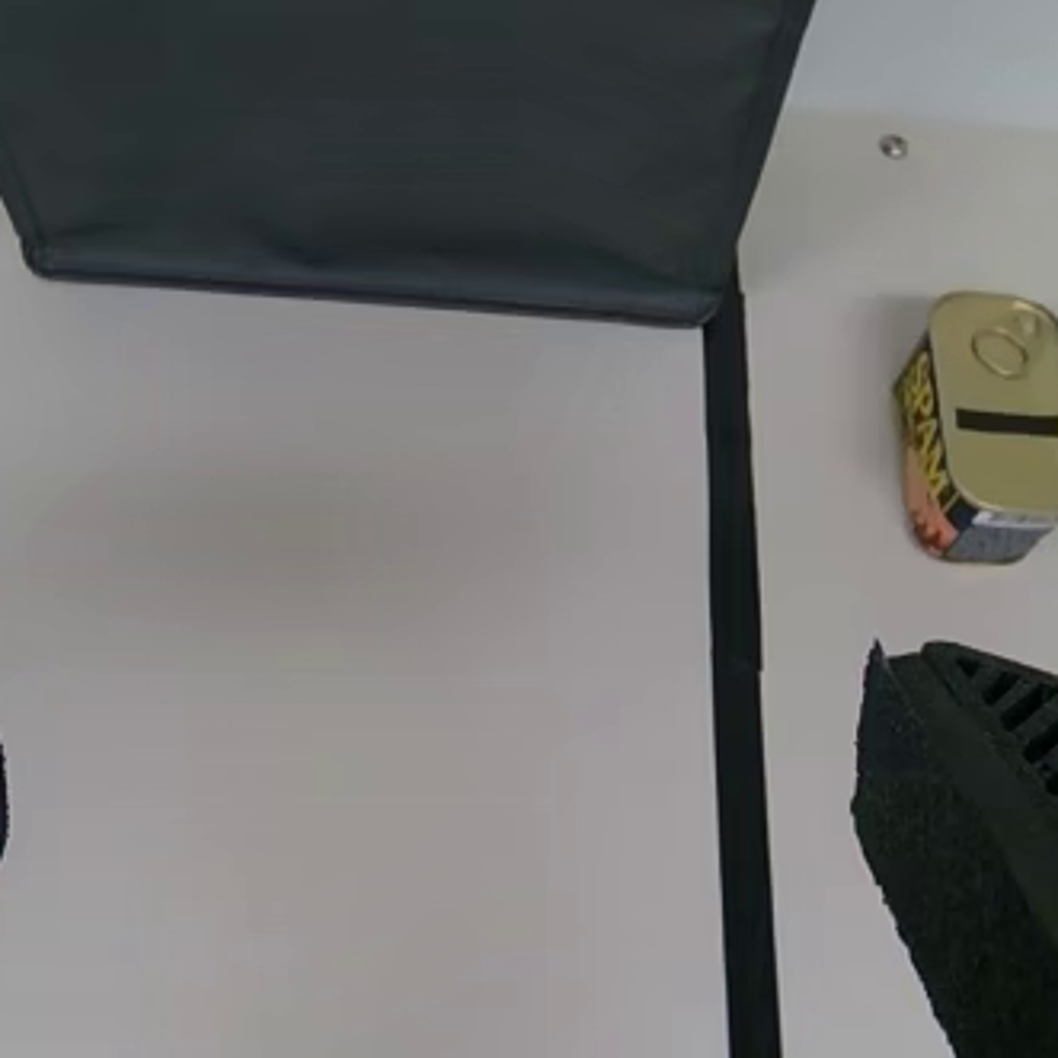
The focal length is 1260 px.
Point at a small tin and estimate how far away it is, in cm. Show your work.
Pixel: (998, 468)
Opposite edges: (981, 296), (1005, 560)
Size in pixels = √((1005 - 981)² + (560 - 296)²) = 265 px
Actual size ≈ 10.6 cm
Depth = focal length × actual size / size in pixels = 1260 × 10.6 / 265 = 50.4 cm
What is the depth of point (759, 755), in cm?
45.8
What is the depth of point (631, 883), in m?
0.435
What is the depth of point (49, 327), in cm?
51.4
